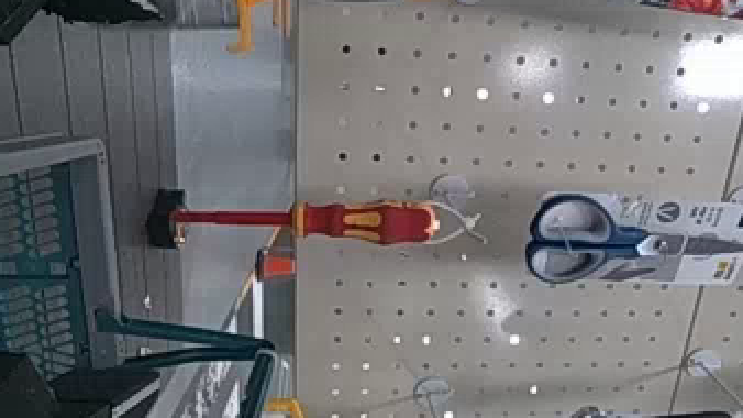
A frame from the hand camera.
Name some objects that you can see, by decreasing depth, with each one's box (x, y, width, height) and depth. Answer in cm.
metal pegboard hook: [426, 174, 62, 70]; 41.9 cm
red screwdriver: [147, 189, 293, 60]; 33.7 cm

